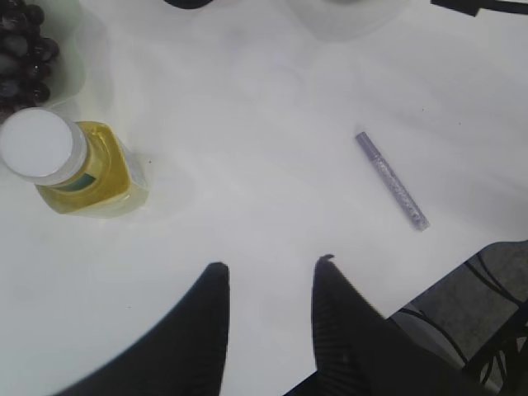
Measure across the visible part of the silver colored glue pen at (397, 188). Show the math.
Real size ≈ 13.0 cm
Opposite edges: (359, 133), (424, 228)
Apparent size = √((424 − 359)² + (228 − 133)²) = 115 px
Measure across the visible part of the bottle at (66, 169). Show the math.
Real size ≈ 6.5 cm
Opposite edges: (42, 196), (107, 126)
Apparent size = √((107 − 42)² + (196 − 126)²) = 96 px
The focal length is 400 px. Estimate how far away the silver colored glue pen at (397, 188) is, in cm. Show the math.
Distance from the camera = focal length × real size / apparent size = 400 × 13.0 / 115 = 45.2 cm
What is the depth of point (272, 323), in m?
0.426
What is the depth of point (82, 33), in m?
0.427
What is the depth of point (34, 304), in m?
0.393
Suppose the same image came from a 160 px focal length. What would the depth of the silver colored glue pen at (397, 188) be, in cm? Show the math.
Distance from the camera = focal length × real size / apparent size = 160 × 13.0 / 115 = 18.1 cm
